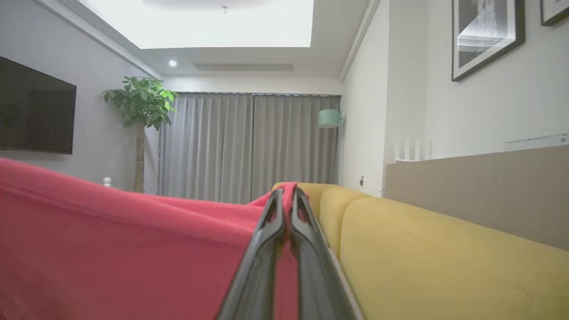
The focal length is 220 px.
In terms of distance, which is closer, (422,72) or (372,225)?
(372,225)

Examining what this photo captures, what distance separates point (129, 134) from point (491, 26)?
366.0cm

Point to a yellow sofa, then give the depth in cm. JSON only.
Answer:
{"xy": [444, 258], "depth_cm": 43.4}

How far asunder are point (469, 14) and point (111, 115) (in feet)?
11.421

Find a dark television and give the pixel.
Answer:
(35,111)

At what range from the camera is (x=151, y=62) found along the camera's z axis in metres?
3.174

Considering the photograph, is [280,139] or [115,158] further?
[280,139]

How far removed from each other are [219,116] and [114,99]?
1.382 m

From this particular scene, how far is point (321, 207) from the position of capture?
2311 mm

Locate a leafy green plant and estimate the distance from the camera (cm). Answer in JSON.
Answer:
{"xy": [139, 105], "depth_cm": 269.7}

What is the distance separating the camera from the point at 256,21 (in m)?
2.293

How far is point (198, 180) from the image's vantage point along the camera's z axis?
11.655ft

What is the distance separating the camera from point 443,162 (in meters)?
0.886

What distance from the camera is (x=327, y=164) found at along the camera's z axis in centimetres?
341.8

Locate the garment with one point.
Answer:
[111,248]

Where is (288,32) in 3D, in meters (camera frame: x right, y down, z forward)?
(0.039, -1.619, 2.421)

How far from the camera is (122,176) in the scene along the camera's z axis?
285.7 centimetres

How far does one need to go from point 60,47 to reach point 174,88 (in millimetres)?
1607

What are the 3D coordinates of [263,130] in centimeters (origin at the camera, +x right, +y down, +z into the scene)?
(-33.9, -74.1, 347.6)

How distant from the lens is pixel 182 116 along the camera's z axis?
3.570 meters

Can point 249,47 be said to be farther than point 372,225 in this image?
Yes
